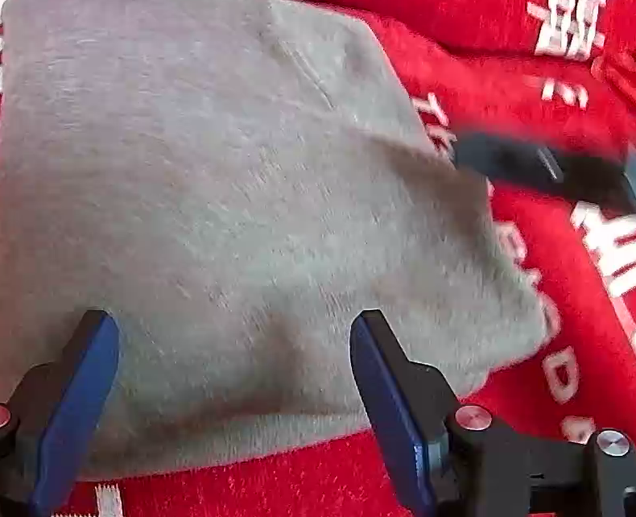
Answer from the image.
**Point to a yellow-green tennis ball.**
Not in frame.

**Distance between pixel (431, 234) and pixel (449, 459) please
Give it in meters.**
About 0.124 meters.

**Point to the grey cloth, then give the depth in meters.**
(229, 205), 0.164 meters

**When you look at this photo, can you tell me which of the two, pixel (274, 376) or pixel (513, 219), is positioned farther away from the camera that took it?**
Pixel (513, 219).

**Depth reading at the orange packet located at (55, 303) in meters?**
No orange packet in view.

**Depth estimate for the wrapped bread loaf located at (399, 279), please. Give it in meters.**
No wrapped bread loaf in view.

